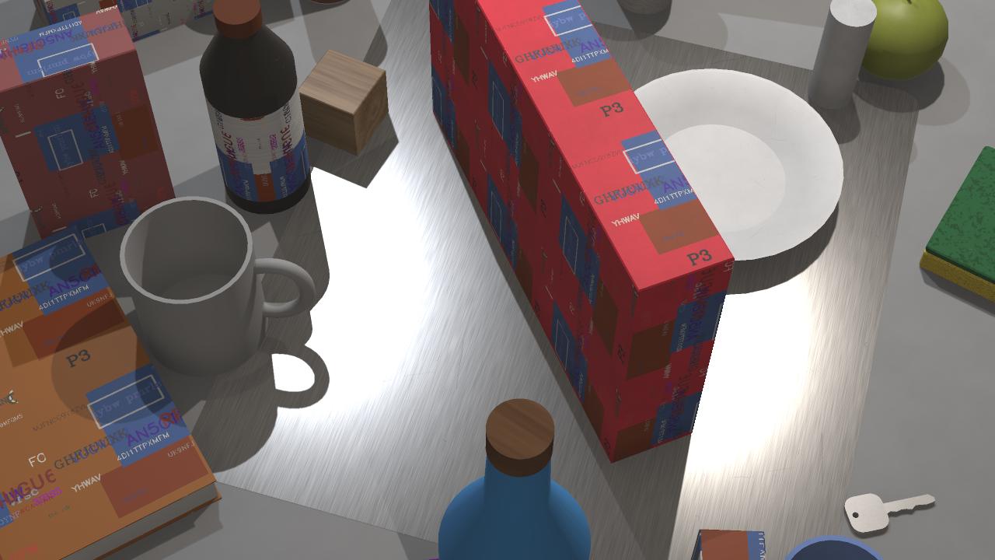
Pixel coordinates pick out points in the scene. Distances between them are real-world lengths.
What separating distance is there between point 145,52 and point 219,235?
235mm

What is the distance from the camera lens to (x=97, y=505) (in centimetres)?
95.0

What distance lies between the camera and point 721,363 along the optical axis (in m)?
1.041

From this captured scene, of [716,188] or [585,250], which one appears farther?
[716,188]

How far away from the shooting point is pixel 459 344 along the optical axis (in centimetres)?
104.7

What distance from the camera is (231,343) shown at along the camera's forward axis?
1.010 meters

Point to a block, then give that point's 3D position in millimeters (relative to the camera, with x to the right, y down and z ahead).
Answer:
(343,101), at (-110, -128, 1105)

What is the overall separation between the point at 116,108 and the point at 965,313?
0.591 m

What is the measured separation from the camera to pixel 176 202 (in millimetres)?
1002

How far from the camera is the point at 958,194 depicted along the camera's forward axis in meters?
1.094

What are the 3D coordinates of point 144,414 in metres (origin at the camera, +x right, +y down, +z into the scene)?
(-0.226, 0.086, 0.986)

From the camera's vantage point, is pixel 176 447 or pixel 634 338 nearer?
pixel 634 338

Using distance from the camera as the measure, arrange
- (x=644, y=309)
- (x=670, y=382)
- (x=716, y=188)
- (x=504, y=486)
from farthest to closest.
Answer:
(x=716, y=188)
(x=670, y=382)
(x=644, y=309)
(x=504, y=486)

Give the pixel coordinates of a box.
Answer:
(81, 125)

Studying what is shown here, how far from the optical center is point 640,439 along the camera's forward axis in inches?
38.82

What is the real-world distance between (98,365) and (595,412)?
0.325 meters

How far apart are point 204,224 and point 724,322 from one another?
0.359 m

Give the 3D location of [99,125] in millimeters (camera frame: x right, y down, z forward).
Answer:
(-261, -101, 1010)

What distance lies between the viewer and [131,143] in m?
1.036
